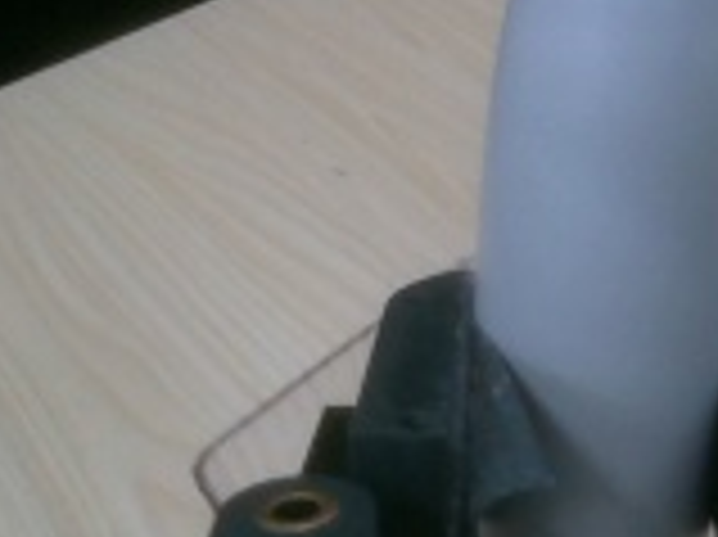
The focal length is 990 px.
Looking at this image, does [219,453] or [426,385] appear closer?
[426,385]

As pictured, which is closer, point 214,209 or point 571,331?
point 571,331

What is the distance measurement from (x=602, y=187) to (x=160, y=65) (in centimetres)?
50.0

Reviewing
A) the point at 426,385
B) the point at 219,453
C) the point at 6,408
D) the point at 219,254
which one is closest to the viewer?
the point at 426,385

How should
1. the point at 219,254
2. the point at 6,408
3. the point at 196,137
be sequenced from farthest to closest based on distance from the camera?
the point at 196,137
the point at 219,254
the point at 6,408

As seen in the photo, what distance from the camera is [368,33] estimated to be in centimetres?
54.7

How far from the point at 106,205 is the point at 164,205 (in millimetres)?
28

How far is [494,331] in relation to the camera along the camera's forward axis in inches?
3.50

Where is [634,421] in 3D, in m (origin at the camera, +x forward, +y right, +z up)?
(0.084, 0.024, -0.014)

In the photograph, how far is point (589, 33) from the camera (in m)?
0.077

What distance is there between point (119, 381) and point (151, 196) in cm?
11.0

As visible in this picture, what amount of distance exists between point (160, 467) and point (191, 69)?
9.98 inches

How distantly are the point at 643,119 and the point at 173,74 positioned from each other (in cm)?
49.0

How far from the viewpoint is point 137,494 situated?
1.180 ft

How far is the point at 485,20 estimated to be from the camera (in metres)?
0.541

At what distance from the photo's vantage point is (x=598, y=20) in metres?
0.076

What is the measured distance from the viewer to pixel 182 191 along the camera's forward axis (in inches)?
18.66

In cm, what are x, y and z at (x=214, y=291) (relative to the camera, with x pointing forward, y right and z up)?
(42.5, -5.9, -1.0)

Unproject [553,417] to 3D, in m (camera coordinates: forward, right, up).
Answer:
(0.086, 0.017, -0.013)

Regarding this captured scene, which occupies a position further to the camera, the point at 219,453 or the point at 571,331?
the point at 219,453

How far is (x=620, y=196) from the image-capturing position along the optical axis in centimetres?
7.8

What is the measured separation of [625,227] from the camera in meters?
0.079

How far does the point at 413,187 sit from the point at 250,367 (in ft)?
0.385
